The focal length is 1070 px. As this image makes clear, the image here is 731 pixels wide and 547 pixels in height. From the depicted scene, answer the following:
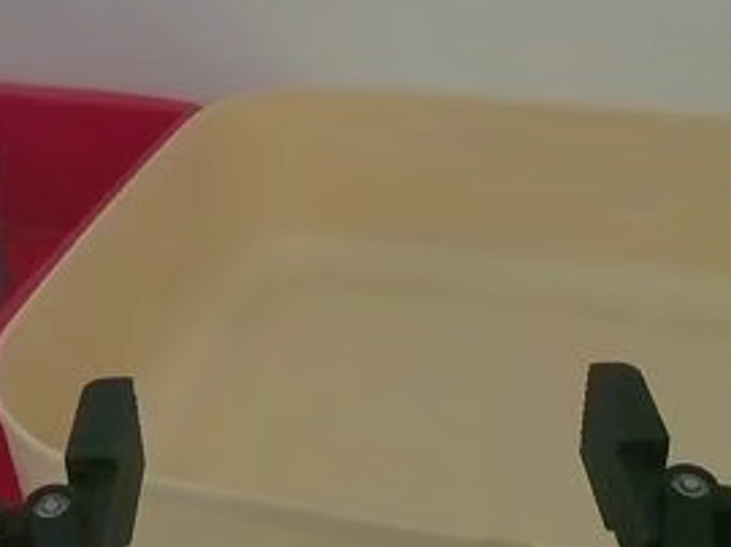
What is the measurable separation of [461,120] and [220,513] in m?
0.256

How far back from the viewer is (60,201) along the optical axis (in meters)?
0.484

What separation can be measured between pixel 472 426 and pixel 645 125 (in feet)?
0.478

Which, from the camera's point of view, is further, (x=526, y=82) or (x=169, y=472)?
(x=526, y=82)

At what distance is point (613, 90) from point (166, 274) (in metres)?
0.198

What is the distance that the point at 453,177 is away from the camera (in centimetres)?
45.3

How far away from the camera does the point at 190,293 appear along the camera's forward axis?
0.422 meters

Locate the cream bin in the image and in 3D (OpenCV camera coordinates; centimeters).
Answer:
[583,201], at (9.1, -3.1, 45.2)

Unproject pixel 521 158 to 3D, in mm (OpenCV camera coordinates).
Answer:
(65, -49, 447)

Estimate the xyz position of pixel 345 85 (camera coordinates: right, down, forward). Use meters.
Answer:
(-0.009, -0.084, 0.471)

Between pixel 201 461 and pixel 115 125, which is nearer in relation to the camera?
pixel 201 461

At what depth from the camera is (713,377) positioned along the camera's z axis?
1.337 ft

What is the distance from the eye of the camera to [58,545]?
143 millimetres

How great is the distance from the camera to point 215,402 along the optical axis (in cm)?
39.1

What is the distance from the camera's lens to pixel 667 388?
1.317ft

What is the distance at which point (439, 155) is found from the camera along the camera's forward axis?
0.449 m

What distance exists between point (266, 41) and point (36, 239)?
0.453 ft
